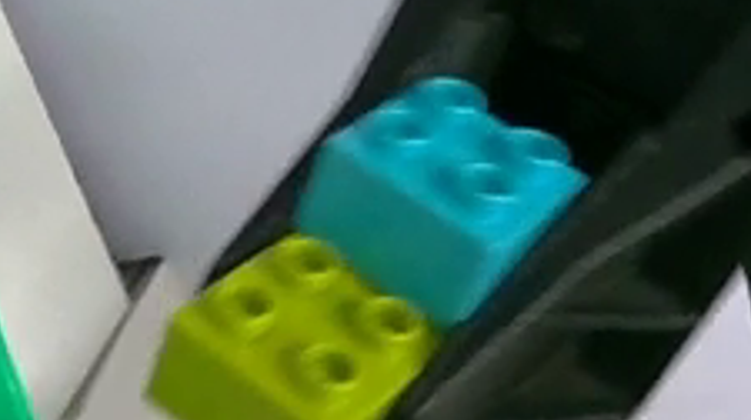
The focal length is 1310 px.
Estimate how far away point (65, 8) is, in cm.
78.1
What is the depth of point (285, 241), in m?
0.207
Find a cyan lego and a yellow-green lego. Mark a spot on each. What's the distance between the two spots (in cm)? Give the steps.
Cyan lego: at (428, 191), depth ≈ 19.6 cm
Yellow-green lego: at (285, 365), depth ≈ 19.0 cm
Offset in the image plane ≈ 3.4 cm
Depth offset = 19.6 − 19.0 = 0.6 cm
Distance = √(offset in the image plane² + depth offset²) = √(3.4² + 0.6²) = 3.5 cm
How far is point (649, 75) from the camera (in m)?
0.241
